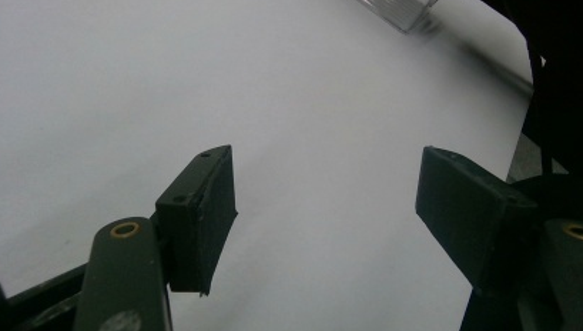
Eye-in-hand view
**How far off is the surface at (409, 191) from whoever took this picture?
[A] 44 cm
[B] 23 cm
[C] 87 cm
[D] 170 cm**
B

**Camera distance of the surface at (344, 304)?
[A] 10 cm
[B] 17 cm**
B

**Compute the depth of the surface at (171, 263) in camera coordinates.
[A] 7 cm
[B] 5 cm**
A

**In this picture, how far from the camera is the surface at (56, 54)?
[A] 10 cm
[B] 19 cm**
B

